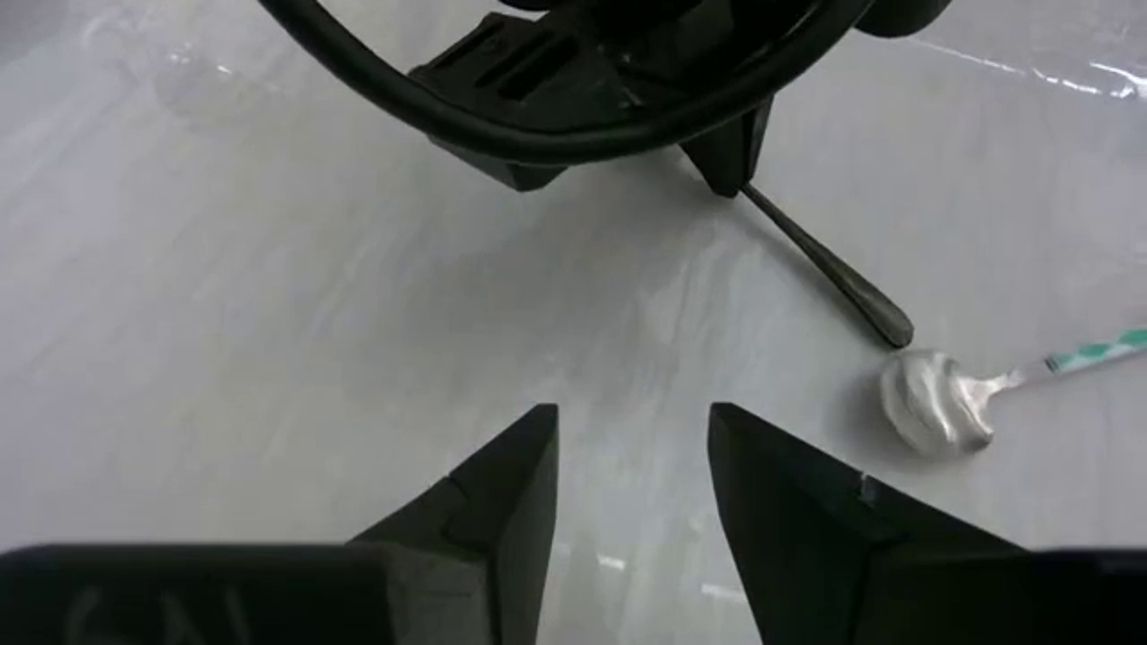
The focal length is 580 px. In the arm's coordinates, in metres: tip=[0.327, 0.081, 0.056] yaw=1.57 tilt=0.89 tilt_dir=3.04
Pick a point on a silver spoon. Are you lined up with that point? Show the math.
Silver spoon: at (932, 398)
Going straight down, the gripper lands at: (588, 502)
Error right in the image ≈ 0.111 m
Error up in the image ≈ 0.034 m
Image right, in the arm's axes = (cos(yaw), sin(yaw)) = (cos(1.57), sin(1.57)) = (0.001, 1.000)
Image up, in the arm's axes = (-sin(yaw), cos(yaw)) = (-1.000, 0.001)
Move = error right · image right + error up · image up = 0.111 · (0.001, 1.000) + 0.034 · (-1.000, 0.001) = (-0.034, 0.111) m
Goal = tip + move = (0.327, 0.081) + (-0.034, 0.111) = (0.293, 0.192) m
Distance to move = √((-0.034)² + 0.111²) = 0.116 m
Lined up (within 0.02 m)? 0.116 ≥ 0.02, so no
